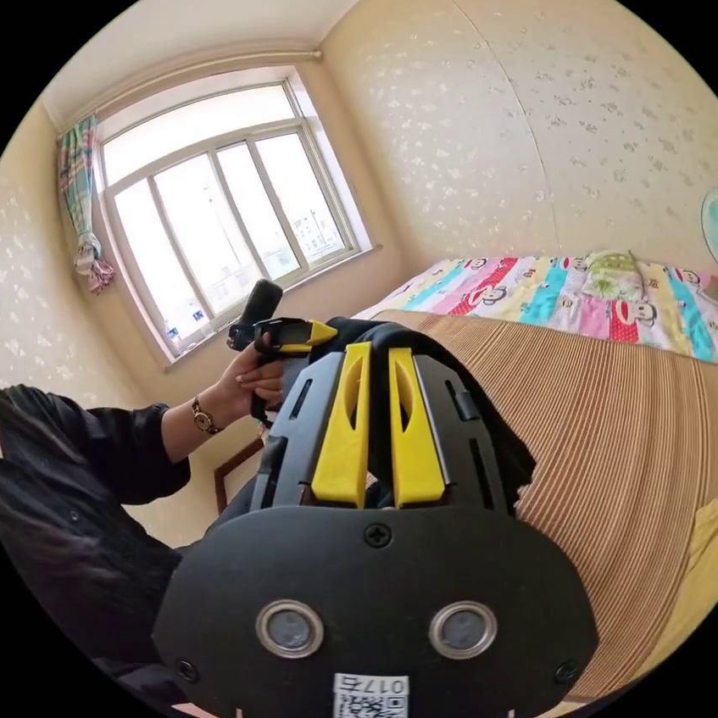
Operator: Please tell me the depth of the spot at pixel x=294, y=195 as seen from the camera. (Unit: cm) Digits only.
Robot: 173.3
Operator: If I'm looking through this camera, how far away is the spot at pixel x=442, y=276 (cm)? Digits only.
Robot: 146.1
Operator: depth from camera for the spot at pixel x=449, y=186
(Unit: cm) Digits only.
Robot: 131.0
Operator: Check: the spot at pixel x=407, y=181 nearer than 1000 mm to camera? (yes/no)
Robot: no
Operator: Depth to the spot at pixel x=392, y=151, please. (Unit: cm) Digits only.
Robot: 144.1
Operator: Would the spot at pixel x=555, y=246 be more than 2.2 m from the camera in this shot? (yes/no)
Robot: no
